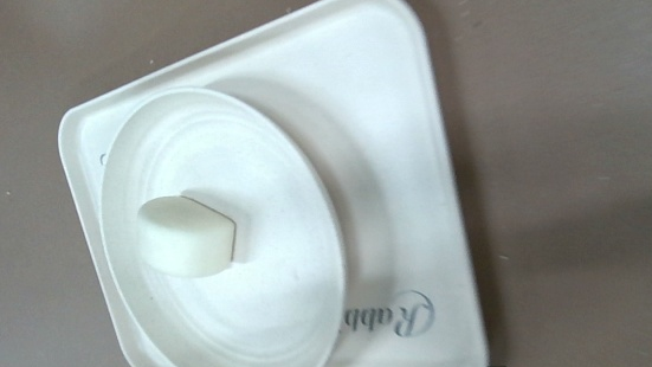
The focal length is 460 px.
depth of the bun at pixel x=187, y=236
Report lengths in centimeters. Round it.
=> That's 28 centimeters.
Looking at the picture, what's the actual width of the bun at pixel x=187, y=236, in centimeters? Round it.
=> 6 centimeters or so.
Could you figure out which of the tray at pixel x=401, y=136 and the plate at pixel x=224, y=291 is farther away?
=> Farther: the plate
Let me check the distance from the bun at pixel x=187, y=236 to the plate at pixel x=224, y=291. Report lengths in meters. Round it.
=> It's about 0.06 meters.
